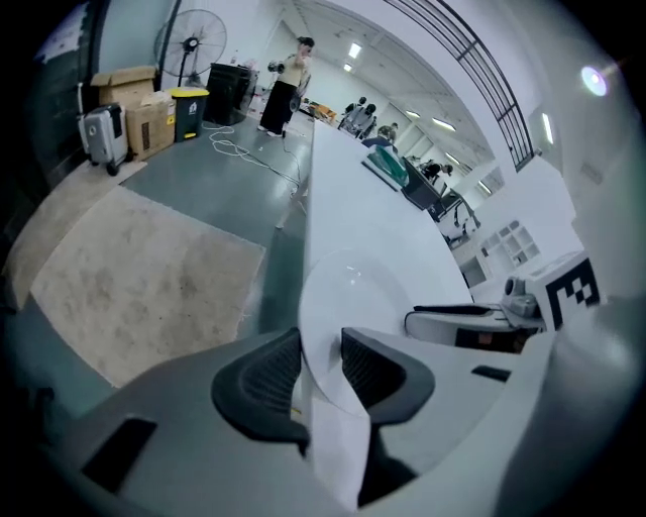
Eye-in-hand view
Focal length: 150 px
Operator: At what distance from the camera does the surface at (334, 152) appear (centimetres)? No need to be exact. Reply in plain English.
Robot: The surface at (334, 152) appears at a camera distance of 38 cm.
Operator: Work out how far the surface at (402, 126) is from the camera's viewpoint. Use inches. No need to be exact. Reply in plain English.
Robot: The surface at (402, 126) sits 162 in from the camera.
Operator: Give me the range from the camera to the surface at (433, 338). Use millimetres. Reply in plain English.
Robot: The surface at (433, 338) has a depth from the camera of 114 mm.
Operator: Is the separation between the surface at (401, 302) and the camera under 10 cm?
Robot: No
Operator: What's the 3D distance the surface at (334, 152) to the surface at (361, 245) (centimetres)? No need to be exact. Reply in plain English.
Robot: Straight-line distance, the surface at (334, 152) to the surface at (361, 245): 32 cm.
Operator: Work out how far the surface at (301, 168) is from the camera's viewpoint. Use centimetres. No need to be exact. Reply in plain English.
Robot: The surface at (301, 168) lies at roughly 171 cm from the camera.
